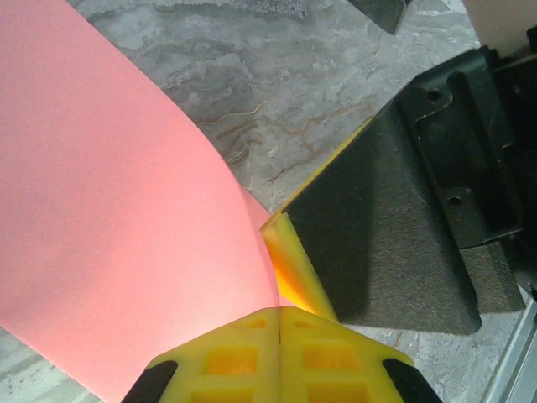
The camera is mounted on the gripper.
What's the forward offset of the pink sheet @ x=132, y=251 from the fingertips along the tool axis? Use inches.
1.6 inches
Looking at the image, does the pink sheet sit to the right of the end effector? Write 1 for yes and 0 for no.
0
